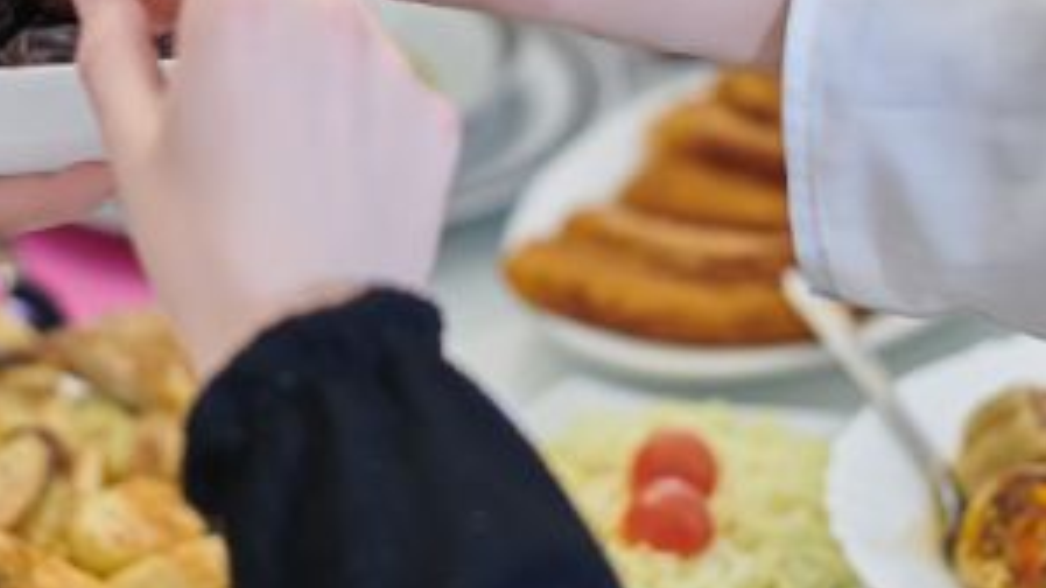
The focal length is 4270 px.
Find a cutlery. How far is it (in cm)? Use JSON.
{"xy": [876, 393], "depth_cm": 148.6}
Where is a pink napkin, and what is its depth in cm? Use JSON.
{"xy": [40, 257], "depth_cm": 166.8}
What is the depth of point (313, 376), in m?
1.086
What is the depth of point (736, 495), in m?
1.455
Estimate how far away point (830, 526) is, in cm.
142.5
